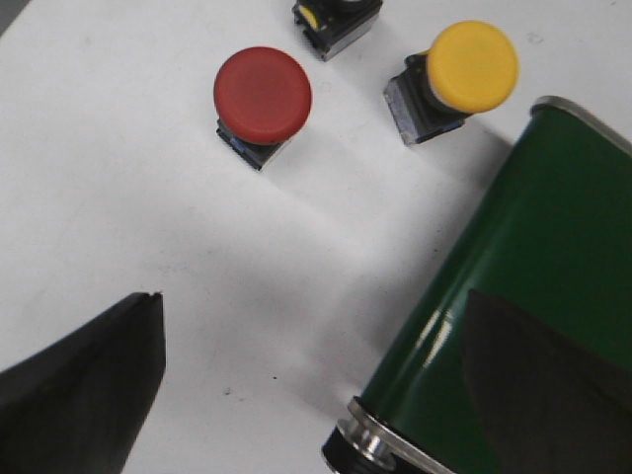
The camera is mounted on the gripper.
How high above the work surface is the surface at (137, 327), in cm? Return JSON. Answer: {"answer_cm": 16.1}
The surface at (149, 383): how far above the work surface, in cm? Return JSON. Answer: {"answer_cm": 15.8}
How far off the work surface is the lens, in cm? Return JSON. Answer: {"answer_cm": 26.1}
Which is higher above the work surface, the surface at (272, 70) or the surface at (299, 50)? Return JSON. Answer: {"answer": "surface at (272, 70)"}
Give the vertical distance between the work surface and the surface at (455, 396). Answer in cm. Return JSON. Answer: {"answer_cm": 7.1}
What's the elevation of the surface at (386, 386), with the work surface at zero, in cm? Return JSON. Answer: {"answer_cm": 6.5}
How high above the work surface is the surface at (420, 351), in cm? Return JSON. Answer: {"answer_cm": 6.8}
